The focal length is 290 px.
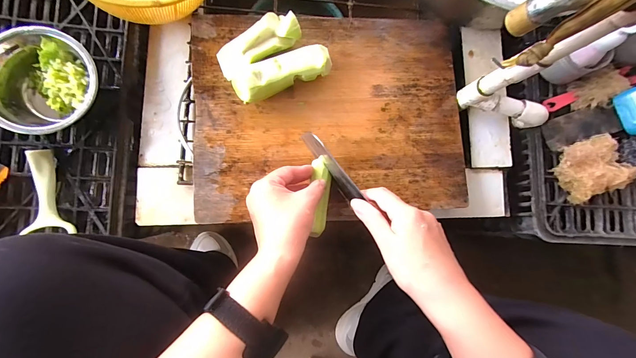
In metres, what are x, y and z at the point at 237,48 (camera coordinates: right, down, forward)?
(-0.108, -0.175, 0.385)

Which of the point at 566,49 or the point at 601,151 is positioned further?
the point at 601,151

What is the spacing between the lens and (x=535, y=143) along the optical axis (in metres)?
0.496

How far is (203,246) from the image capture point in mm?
617

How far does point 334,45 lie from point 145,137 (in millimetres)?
315

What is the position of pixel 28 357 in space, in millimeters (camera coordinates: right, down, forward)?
(-203, 125, 199)

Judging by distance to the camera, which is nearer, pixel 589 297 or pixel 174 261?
pixel 174 261

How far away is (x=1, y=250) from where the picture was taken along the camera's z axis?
0.706 feet

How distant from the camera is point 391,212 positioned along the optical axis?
1.020ft

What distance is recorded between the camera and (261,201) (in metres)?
0.321

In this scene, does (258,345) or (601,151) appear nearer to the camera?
(258,345)

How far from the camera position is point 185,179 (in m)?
0.416

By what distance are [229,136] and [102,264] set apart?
8.44 inches

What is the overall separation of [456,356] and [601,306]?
0.839 metres

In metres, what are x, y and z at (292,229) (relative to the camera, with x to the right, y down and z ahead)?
(-0.027, 0.053, 0.301)

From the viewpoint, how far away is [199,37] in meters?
0.413

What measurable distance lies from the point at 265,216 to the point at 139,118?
26.8 cm

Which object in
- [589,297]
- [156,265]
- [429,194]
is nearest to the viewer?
[156,265]

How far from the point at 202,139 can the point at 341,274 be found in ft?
1.573

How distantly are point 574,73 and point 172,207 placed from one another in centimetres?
65.8

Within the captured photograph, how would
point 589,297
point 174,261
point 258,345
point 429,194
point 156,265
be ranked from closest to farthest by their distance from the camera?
point 258,345 < point 156,265 < point 174,261 < point 429,194 < point 589,297

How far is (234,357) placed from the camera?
0.795 feet

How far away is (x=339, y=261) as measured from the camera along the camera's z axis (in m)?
0.719
